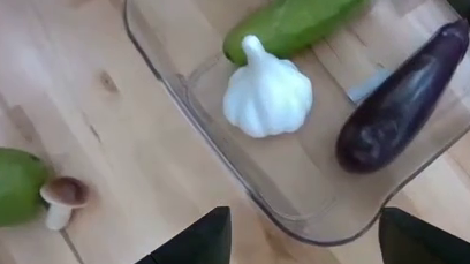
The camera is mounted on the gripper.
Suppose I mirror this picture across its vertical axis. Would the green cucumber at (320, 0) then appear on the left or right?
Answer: Left
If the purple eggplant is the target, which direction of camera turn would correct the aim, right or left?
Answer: Right
